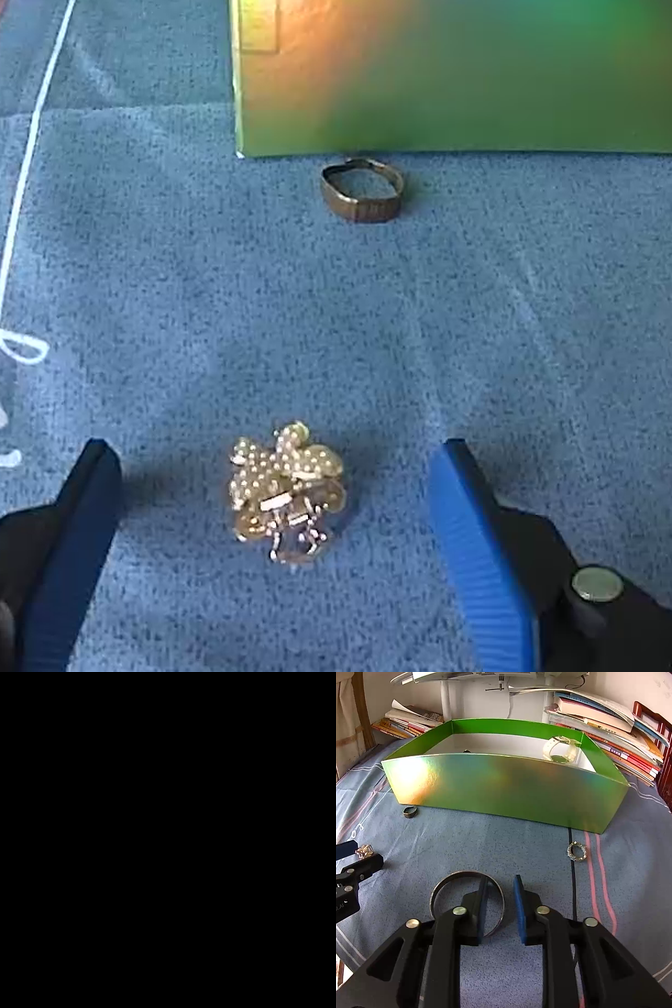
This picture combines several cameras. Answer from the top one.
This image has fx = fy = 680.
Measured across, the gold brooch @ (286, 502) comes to 2.2 centimetres.
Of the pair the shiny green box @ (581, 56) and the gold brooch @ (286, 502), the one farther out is the shiny green box.
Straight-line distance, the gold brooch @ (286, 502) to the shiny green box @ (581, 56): 12.5 centimetres.
